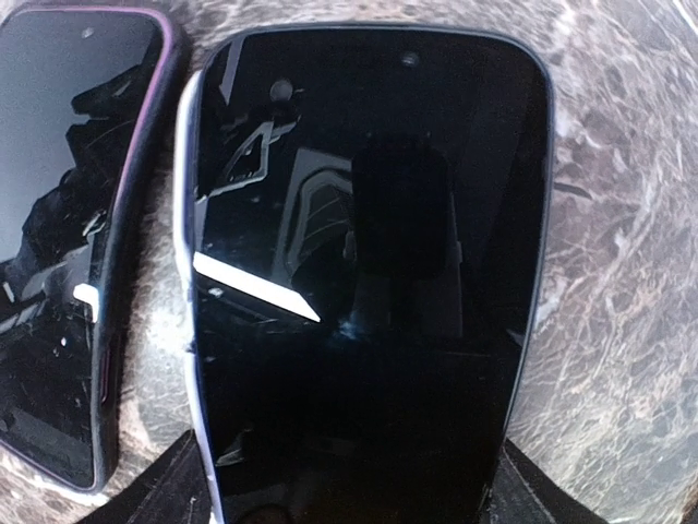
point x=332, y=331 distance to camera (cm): 8.4
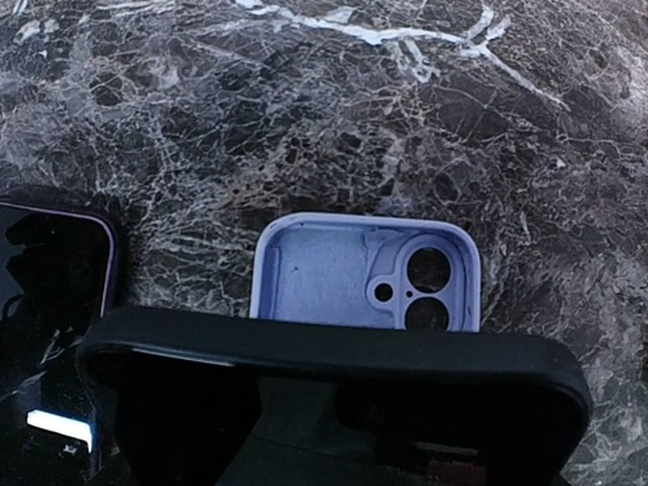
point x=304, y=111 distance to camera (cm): 16.2
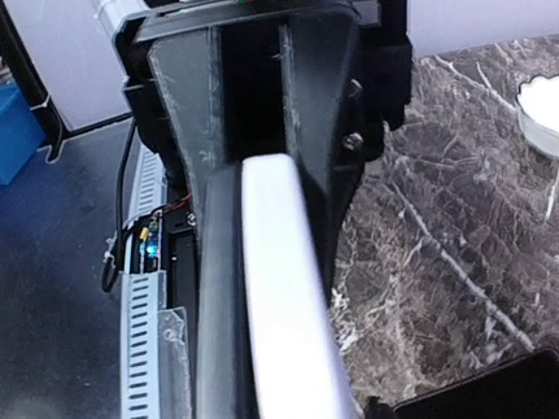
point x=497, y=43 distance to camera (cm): 66.3
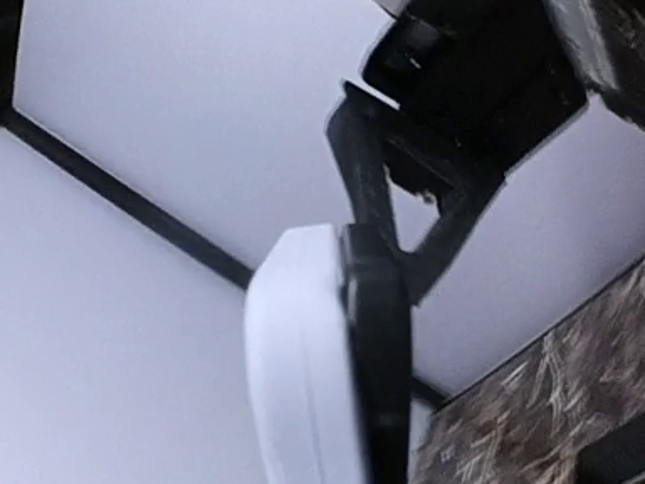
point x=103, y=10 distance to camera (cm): 76.4
